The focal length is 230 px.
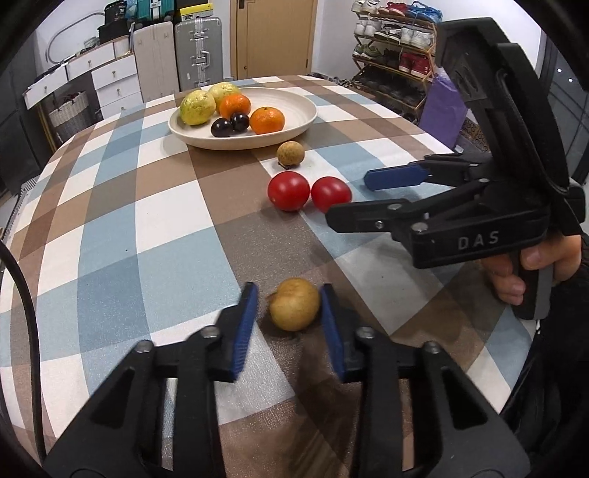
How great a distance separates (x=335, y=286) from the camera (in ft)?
0.462

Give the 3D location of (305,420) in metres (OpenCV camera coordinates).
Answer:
(0.009, 0.100, 0.087)

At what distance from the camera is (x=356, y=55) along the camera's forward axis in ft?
4.227

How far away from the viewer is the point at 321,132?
27.6cm

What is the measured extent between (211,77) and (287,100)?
151.9 cm

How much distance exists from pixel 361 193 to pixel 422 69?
147.9cm

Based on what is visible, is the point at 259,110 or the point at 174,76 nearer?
the point at 259,110

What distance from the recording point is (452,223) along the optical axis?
0.263ft

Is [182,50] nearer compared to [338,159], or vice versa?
[338,159]

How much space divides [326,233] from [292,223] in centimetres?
2.7

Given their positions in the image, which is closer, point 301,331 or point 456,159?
point 301,331

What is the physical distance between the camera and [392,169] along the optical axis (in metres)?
0.183

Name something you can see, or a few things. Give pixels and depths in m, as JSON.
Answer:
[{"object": "plate", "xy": [294, 106], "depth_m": 0.307}, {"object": "near-edge longan", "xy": [294, 309], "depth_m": 0.105}]

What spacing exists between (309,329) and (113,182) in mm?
248

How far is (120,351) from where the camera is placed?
0.319 ft

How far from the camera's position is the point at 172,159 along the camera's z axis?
224mm

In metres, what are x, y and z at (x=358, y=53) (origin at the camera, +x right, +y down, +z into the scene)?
(0.535, -1.336, 1.267)

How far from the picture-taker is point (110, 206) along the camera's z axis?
173mm
